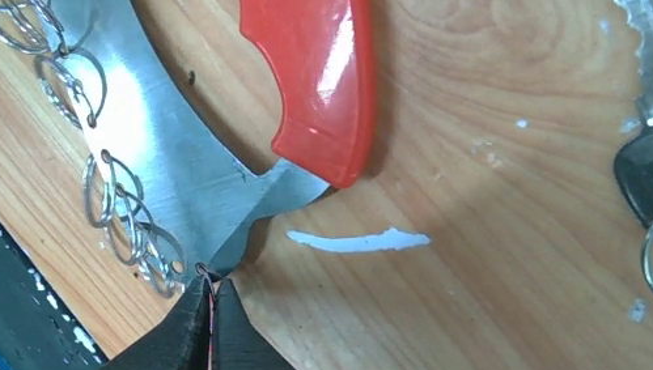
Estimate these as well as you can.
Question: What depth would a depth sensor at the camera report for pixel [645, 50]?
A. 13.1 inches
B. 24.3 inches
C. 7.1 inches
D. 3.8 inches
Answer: D

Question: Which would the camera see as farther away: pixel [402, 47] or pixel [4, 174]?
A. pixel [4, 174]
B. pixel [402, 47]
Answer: A

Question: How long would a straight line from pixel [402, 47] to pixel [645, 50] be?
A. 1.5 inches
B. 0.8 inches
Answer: A

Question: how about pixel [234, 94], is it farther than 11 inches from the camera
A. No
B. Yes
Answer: A

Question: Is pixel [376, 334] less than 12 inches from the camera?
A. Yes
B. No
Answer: A

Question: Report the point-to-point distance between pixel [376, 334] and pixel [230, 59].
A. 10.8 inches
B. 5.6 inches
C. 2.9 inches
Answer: C

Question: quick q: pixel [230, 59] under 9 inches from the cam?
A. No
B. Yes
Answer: B

